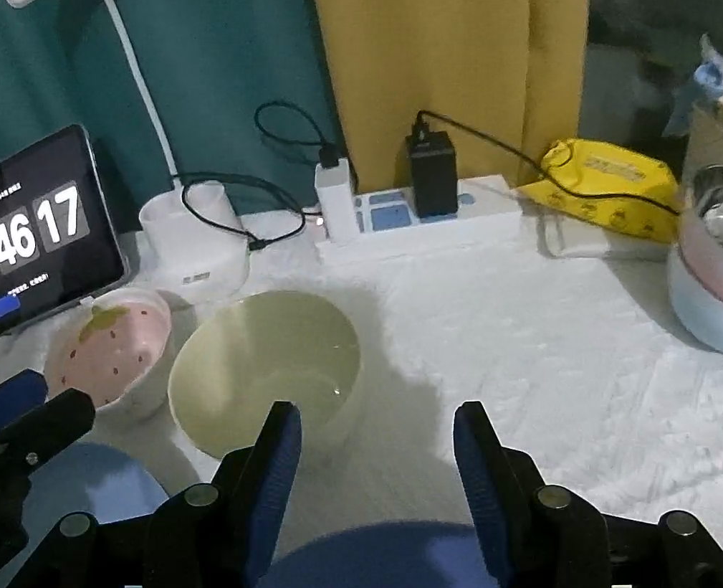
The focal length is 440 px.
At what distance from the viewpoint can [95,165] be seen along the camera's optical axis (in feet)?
1.236

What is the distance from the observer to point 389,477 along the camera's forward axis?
0.828ft

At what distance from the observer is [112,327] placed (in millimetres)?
337

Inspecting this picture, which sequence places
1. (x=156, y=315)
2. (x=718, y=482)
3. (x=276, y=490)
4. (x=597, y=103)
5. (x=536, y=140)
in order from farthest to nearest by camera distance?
(x=597, y=103)
(x=536, y=140)
(x=156, y=315)
(x=718, y=482)
(x=276, y=490)

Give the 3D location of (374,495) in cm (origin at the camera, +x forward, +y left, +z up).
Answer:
(24.5, -0.7, -12.1)

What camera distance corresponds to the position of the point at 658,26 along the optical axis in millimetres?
470

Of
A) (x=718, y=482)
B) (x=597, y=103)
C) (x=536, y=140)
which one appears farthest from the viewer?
(x=597, y=103)

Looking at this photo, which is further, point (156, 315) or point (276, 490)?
point (156, 315)

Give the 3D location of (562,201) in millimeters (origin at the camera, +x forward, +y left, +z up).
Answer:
(341, -170, 78)

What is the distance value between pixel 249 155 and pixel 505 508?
41.0 centimetres

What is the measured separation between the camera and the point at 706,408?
0.748 ft

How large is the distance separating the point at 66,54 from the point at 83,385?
317 millimetres

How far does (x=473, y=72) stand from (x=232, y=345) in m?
0.287

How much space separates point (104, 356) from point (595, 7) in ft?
2.387

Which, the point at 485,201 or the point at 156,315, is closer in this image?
the point at 156,315

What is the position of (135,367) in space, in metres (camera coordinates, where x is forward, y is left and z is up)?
(0.339, 0.195, -0.063)

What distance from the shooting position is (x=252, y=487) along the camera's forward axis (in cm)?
8.2

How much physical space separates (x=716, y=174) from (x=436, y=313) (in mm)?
244

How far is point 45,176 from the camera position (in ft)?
1.185

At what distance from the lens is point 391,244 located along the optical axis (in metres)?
0.384

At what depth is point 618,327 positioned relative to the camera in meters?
0.294

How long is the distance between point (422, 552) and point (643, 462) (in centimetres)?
16.3

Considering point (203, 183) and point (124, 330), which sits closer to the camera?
point (124, 330)
